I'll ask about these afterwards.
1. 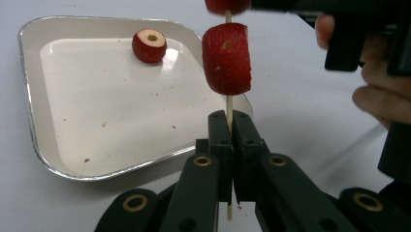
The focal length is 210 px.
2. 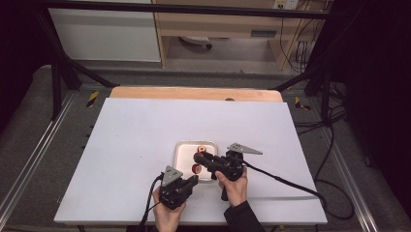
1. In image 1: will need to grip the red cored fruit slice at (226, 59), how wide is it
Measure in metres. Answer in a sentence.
The real width of the red cored fruit slice at (226, 59) is roughly 0.018 m.
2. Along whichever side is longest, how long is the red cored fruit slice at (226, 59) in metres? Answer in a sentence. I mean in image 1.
In the real world, the longest dimension of the red cored fruit slice at (226, 59) is about 0.027 m.
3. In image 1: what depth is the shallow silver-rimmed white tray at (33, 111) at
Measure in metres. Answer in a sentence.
The z-distance from the camera to the shallow silver-rimmed white tray at (33, 111) is 0.118 m.
